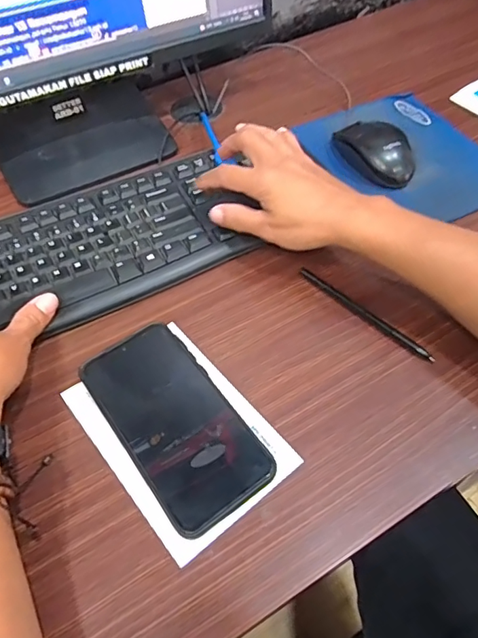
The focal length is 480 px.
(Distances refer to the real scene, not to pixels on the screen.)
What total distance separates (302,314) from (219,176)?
0.14 meters

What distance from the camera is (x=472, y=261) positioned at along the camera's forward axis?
0.34 metres

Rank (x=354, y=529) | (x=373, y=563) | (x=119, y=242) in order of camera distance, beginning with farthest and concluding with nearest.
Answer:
(x=373, y=563), (x=119, y=242), (x=354, y=529)

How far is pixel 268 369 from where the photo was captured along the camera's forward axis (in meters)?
0.39

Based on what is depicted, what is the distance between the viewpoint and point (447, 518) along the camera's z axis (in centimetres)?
57.8

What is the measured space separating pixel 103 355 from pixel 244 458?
14.2 cm

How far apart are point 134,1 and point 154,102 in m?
0.14

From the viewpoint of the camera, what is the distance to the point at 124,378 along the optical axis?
1.229 ft

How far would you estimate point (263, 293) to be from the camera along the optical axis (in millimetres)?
436

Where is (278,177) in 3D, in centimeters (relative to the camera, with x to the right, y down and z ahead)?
(3.3, -11.7, 40.3)

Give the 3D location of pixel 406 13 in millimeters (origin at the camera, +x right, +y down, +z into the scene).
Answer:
(268, -486, 777)

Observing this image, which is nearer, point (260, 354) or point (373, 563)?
point (260, 354)

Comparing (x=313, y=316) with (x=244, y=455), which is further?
(x=313, y=316)

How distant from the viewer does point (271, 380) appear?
0.38m

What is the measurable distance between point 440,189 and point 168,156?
1.019 ft

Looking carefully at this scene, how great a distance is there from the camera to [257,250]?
0.47 m

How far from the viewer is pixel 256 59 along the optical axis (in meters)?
0.65

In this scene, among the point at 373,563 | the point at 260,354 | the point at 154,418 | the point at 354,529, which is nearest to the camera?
the point at 354,529

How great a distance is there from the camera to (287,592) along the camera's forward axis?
29.4 cm

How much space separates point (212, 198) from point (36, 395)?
0.25m

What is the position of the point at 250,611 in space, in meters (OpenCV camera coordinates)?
(0.007, 0.178, 0.287)

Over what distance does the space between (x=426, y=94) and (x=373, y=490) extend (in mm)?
539

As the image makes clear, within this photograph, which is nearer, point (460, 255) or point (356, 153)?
point (460, 255)
